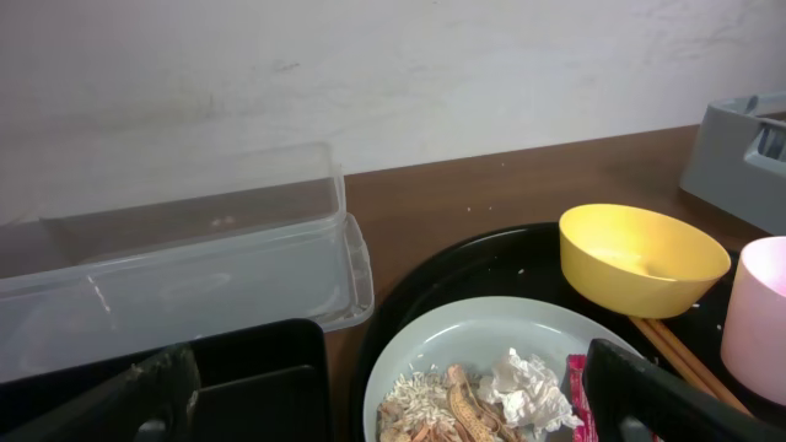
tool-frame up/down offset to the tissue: 14 centimeters down
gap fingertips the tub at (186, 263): 24 centimeters
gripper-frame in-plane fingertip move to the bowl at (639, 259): 22 centimeters to the right and 12 centimeters down
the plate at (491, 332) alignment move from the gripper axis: 8 centimeters to the right and 14 centimeters down
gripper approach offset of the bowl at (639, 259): 24 centimeters
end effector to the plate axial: 17 centimeters
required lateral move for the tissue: right
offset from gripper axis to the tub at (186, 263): 15 centimeters to the left and 8 centimeters down
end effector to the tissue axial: 12 centimeters
